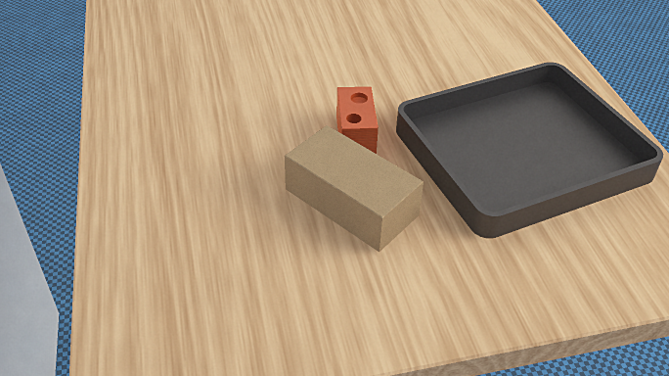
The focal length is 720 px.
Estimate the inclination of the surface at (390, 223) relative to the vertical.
0 deg.
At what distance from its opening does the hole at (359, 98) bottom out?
0.5cm.
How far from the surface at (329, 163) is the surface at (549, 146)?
23.6cm.
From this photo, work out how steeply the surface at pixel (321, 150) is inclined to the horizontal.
0 deg.
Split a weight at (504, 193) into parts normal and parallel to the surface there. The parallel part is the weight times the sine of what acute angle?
0 deg.
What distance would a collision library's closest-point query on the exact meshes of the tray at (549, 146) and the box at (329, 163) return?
3.5cm.
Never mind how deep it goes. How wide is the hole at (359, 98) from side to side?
1.8cm.
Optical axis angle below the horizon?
45 deg.
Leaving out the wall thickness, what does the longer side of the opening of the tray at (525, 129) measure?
19.4cm.
